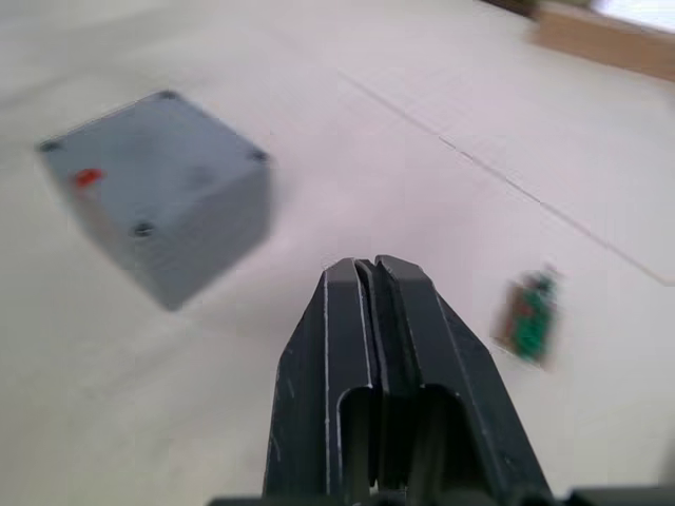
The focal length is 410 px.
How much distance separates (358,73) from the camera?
358 mm

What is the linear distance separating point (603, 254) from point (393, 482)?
0.236 meters

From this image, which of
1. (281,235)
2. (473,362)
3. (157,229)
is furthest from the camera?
(281,235)

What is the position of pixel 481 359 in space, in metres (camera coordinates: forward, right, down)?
(0.065, 0.022, 0.017)

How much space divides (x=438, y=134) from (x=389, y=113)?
42mm

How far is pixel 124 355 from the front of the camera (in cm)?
17.2

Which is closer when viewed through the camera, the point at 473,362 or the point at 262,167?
the point at 473,362

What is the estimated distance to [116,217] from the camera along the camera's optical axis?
0.515 ft

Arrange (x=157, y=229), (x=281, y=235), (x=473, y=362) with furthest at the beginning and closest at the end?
(x=281, y=235) → (x=157, y=229) → (x=473, y=362)

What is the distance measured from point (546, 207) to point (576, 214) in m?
0.019

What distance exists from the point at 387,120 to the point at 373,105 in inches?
0.84

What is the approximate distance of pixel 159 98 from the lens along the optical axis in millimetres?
208

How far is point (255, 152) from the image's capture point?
19.3cm

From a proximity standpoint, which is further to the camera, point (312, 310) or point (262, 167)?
point (262, 167)

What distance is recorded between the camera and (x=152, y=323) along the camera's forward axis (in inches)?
7.22

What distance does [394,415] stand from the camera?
61 mm

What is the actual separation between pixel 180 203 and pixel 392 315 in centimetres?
12.3

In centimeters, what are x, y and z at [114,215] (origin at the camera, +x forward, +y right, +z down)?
(15.7, -8.6, -1.4)

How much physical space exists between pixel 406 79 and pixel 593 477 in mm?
315

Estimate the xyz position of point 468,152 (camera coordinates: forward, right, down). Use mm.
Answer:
(301, 95, -73)

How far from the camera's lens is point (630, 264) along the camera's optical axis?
0.792ft

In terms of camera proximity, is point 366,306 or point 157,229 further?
point 157,229

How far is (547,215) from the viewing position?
10.42 inches
